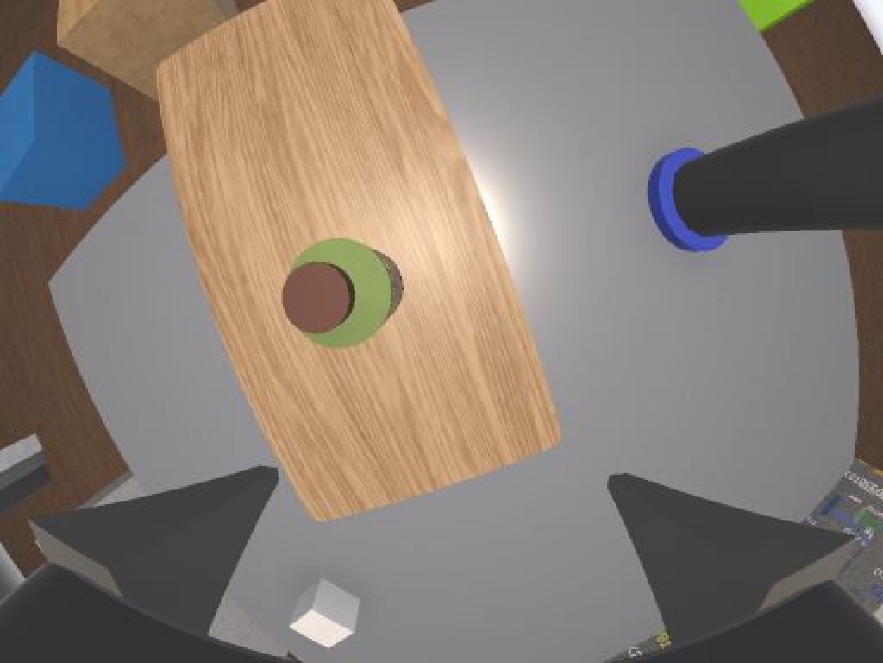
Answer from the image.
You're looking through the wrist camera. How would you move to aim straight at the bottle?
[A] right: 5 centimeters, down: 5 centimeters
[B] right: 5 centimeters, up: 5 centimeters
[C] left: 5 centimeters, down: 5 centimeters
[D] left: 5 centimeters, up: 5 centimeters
[D] left: 5 centimeters, up: 5 centimeters

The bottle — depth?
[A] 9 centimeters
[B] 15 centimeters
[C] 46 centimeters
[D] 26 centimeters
[B] 15 centimeters

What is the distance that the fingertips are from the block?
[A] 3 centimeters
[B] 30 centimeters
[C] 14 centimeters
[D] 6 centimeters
[B] 30 centimeters

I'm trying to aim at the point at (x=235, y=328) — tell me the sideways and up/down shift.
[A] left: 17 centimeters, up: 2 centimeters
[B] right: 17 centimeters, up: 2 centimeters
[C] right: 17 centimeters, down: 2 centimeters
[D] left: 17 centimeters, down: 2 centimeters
[A] left: 17 centimeters, up: 2 centimeters

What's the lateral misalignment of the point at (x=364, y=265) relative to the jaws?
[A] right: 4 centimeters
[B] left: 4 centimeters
[B] left: 4 centimeters

